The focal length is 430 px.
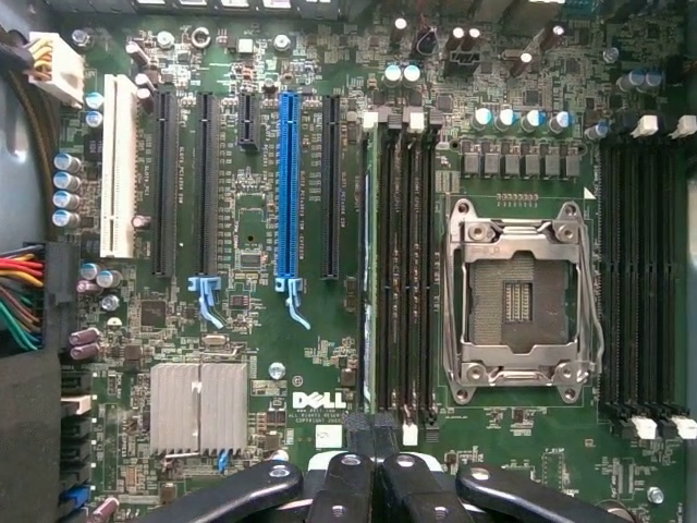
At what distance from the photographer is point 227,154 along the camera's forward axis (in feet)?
0.713

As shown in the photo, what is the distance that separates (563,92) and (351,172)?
0.121 m

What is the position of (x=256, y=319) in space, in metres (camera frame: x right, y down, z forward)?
(-0.046, 0.027, 0.216)

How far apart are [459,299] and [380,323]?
0.042 metres

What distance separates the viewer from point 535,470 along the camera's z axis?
221 millimetres

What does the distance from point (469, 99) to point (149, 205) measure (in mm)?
173

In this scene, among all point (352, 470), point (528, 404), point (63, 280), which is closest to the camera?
point (352, 470)

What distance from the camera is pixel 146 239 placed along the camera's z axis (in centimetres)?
21.5

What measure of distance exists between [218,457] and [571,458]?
0.594ft

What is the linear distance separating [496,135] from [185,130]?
16.0cm

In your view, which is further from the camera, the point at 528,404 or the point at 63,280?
the point at 528,404

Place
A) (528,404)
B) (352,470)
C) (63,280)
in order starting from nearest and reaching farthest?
1. (352,470)
2. (63,280)
3. (528,404)

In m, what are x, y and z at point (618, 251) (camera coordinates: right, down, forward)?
(0.142, -0.008, 0.223)

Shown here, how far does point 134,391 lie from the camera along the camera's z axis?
21.3 cm

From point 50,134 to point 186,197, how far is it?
0.072 meters

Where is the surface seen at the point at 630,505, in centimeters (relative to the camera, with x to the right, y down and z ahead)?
(14.8, 12.5, 22.3)

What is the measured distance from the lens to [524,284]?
0.720ft

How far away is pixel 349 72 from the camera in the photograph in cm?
22.0

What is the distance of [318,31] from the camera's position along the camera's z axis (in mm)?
220

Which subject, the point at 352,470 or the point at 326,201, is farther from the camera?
the point at 326,201

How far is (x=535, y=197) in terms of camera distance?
0.222 m

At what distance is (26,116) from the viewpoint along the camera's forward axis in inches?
7.94
